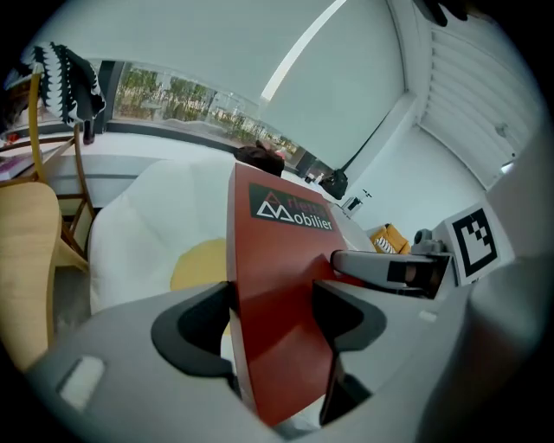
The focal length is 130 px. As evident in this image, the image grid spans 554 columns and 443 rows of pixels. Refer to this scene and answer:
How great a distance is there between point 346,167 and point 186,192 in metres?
2.195

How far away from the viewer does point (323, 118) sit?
3.006 ft

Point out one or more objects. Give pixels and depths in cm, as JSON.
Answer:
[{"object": "book", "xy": [277, 303], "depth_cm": 8.1}]

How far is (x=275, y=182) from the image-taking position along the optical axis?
0.442 ft

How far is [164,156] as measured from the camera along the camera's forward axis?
450 mm

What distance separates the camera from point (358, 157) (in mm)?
1707

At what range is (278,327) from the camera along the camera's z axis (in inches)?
2.84

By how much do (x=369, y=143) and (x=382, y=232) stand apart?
1.490 meters

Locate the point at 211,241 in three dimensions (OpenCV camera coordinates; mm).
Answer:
(-248, 94, 500)

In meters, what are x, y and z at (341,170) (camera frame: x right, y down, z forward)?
(1.093, -0.778, 1.871)

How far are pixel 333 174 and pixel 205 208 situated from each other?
182.6 centimetres

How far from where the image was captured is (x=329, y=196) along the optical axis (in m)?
1.713

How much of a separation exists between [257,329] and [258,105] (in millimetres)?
929

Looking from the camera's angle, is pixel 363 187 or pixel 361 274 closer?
pixel 361 274

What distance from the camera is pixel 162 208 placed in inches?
14.13

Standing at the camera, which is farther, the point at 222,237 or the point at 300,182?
the point at 300,182

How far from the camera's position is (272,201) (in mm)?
122

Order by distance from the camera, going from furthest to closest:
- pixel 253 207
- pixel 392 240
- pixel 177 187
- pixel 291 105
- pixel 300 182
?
pixel 392 240 → pixel 300 182 → pixel 291 105 → pixel 177 187 → pixel 253 207
